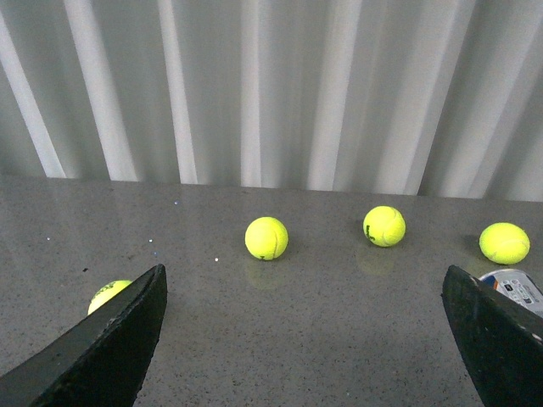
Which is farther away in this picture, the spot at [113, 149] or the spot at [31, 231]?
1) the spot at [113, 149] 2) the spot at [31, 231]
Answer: 1
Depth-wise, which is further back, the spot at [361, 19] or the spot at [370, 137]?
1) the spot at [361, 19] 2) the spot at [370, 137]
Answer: 2
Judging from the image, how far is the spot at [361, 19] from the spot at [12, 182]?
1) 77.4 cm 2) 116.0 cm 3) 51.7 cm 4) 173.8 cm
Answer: 1
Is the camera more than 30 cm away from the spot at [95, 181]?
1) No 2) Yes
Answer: 2
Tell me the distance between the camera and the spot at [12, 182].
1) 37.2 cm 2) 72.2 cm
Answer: 2
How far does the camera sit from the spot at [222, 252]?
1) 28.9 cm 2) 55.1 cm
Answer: 2
